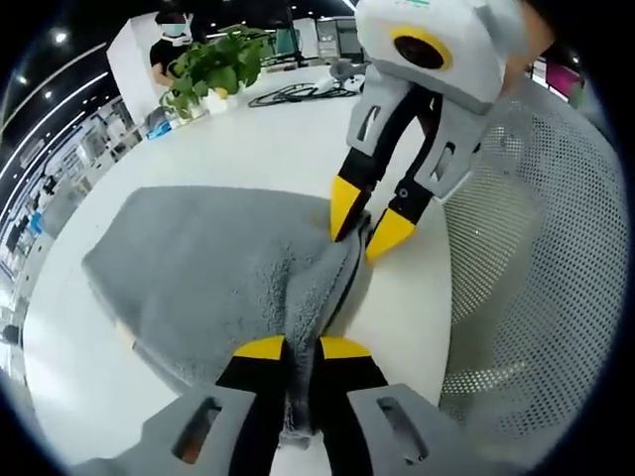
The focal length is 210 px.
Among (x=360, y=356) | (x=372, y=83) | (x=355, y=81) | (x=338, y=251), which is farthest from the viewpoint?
(x=355, y=81)

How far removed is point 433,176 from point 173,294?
0.668 feet

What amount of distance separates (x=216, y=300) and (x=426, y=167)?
0.162 meters

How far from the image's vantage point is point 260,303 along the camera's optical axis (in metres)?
0.129

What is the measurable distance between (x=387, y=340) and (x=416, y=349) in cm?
2.0

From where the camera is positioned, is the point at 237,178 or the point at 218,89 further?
the point at 218,89

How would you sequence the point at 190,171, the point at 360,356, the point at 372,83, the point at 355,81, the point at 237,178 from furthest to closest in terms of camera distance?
the point at 355,81 > the point at 190,171 > the point at 237,178 > the point at 372,83 > the point at 360,356

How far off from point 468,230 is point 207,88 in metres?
0.667

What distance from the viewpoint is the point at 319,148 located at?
0.269 m

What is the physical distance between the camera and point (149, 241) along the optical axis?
179 mm

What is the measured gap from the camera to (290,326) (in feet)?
0.381

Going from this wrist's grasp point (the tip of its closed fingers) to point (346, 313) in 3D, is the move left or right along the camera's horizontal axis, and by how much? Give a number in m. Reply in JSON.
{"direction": "right", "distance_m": 0.026}

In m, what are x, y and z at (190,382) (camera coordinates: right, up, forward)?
(-0.075, -0.088, 0.094)

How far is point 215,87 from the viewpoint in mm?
441

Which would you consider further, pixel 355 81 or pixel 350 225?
pixel 355 81

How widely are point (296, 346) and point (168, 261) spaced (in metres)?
0.139

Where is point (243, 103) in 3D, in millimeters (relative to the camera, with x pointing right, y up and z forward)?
(-224, 464, 571)

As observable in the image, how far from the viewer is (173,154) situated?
1.284ft

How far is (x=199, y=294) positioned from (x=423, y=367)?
0.525 ft

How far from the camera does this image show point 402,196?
0.393ft

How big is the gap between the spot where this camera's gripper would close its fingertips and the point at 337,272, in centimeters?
4.0

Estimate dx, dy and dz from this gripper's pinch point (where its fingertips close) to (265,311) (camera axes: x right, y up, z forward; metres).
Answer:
(-0.026, 0.006, 0.001)

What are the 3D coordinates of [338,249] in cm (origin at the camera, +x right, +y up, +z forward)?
(2.1, -0.6, 15.4)

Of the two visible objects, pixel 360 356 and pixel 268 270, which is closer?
pixel 360 356

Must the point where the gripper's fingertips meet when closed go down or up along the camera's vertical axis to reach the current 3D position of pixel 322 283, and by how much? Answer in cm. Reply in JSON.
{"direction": "up", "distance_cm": 2.4}

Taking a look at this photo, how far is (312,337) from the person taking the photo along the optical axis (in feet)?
0.364

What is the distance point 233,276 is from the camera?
0.475ft
